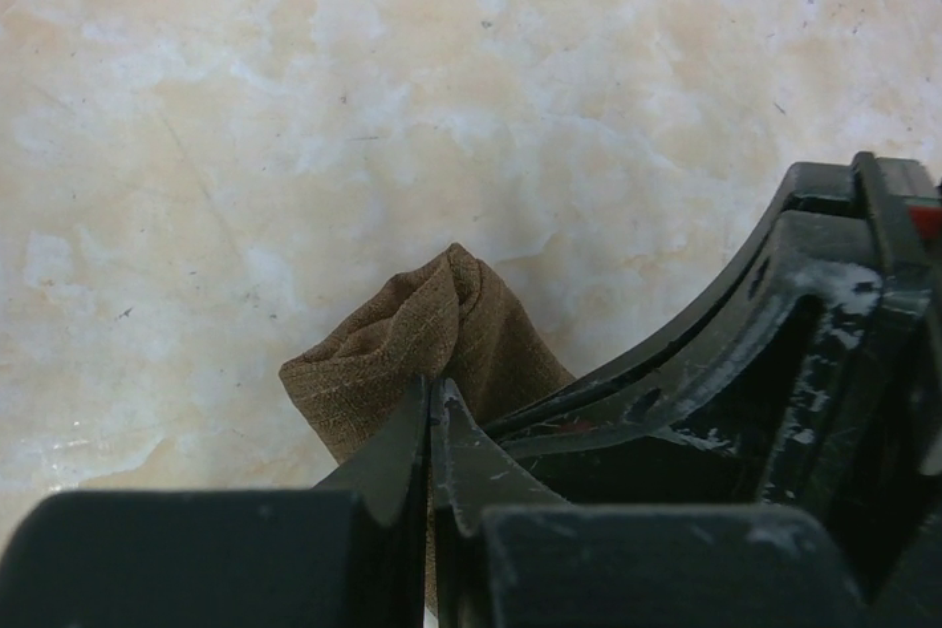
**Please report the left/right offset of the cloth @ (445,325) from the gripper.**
0.3 centimeters to the right

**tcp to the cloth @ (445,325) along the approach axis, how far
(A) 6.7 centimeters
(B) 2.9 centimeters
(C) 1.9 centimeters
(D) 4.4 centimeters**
C

